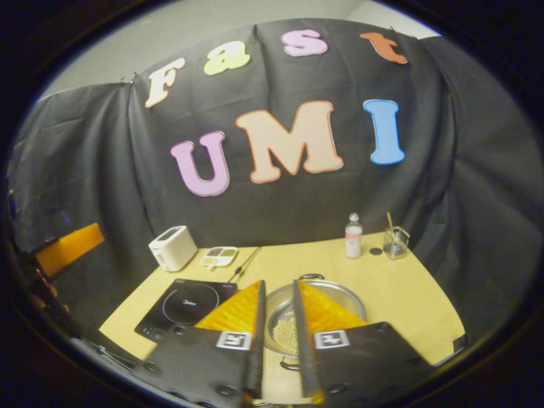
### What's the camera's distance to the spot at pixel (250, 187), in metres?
Approx. 0.74 m

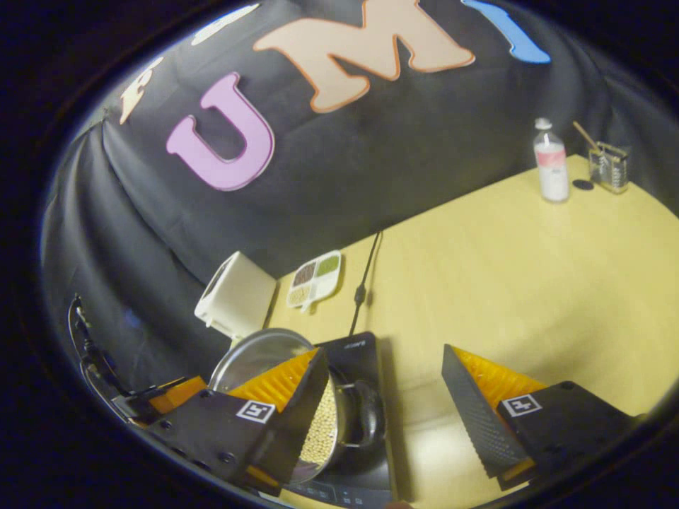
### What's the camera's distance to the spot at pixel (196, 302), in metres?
Approx. 0.64 m

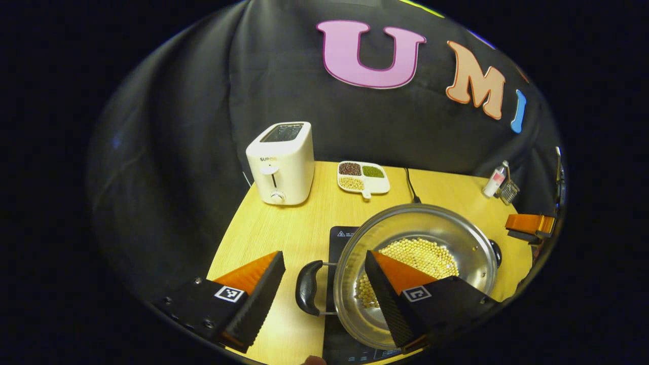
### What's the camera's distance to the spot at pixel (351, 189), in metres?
Approx. 0.42 m

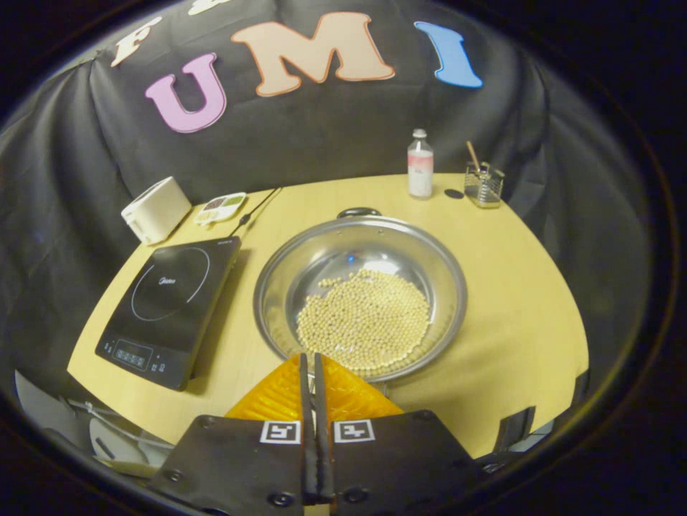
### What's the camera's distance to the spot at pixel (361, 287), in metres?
Approx. 0.34 m

